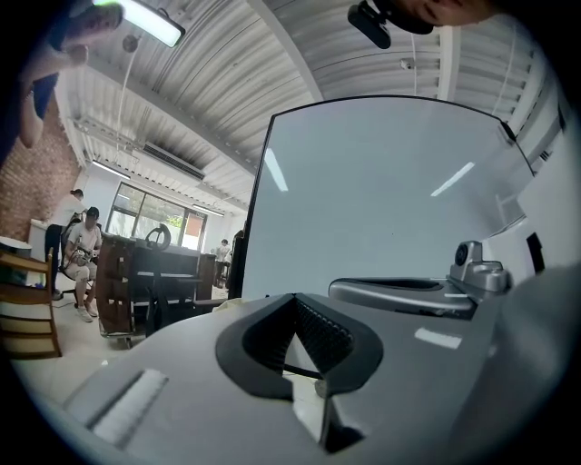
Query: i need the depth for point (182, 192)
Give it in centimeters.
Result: From the viewpoint of this photo, point (182, 192) is 355.5 centimeters away.
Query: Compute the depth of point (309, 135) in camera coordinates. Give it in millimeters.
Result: Point (309, 135) is at a depth of 412 millimeters.
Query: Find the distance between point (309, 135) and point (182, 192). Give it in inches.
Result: The distance separating point (309, 135) and point (182, 192) is roughly 189.3 inches.
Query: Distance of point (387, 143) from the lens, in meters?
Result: Point (387, 143) appears at a camera distance of 0.306 meters.
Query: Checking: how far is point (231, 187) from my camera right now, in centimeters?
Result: Measured from the camera, point (231, 187) is 352.6 centimeters away.
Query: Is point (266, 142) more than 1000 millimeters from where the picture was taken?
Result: no
